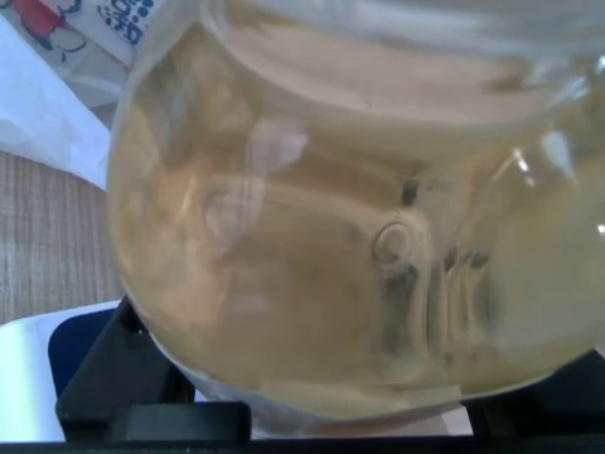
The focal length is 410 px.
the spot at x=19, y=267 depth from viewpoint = 19 cm
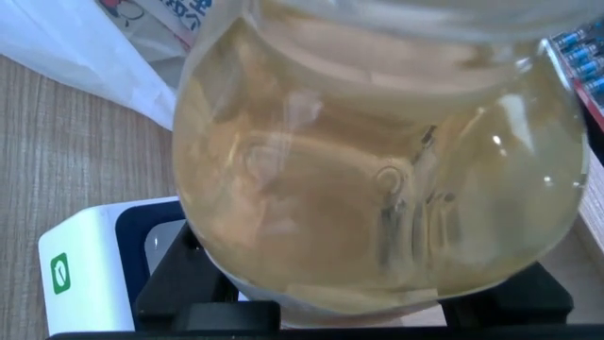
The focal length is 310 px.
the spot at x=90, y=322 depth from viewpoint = 13 cm
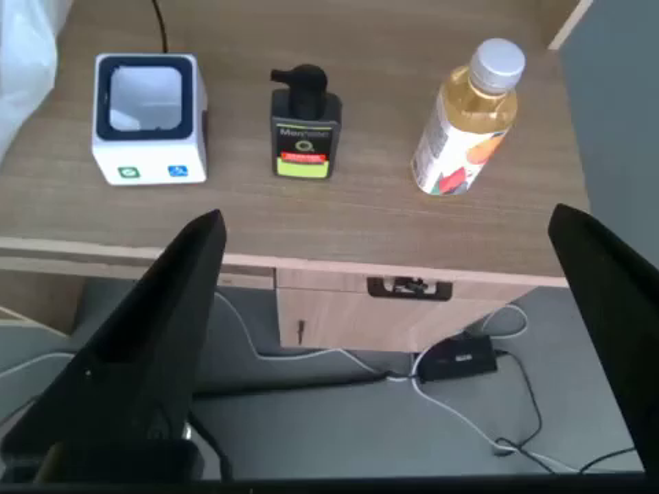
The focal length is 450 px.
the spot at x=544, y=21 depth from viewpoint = 61 cm
